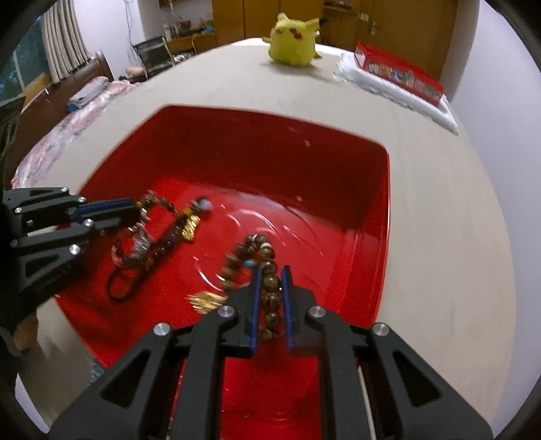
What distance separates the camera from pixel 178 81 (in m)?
0.403

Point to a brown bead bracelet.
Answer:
(266,257)

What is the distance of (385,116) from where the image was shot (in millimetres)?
313

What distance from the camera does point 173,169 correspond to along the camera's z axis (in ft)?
0.751

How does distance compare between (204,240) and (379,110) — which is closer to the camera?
(204,240)

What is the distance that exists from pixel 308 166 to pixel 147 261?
7.09 inches

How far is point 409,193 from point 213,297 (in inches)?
9.63

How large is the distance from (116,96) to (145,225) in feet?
6.718

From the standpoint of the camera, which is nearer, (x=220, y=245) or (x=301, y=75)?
(x=220, y=245)

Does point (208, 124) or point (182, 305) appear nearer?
point (182, 305)

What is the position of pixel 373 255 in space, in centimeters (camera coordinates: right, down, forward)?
(6.7, 2.2, 12.5)

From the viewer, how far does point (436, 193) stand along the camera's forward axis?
0.716ft

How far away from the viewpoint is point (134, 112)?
0.329m

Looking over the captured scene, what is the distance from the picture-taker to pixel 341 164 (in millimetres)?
178

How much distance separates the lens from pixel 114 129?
0.300 metres

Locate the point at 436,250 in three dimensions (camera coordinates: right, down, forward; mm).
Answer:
(182, 32, 174)

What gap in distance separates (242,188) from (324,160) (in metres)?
0.087

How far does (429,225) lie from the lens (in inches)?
7.50
